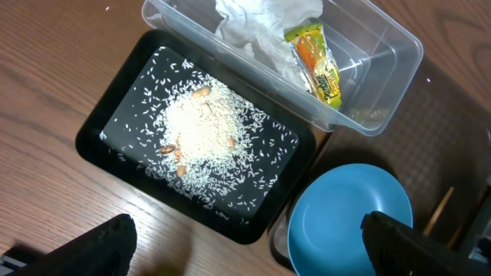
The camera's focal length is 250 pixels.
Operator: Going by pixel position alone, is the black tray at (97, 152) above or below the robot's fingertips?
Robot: Above
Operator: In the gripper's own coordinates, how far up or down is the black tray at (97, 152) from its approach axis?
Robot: 9.1 centimeters down
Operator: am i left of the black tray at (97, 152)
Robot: No
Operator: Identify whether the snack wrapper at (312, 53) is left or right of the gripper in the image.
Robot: Right
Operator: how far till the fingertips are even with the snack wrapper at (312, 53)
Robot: 28.6 centimeters
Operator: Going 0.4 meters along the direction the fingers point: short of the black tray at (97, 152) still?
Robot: No
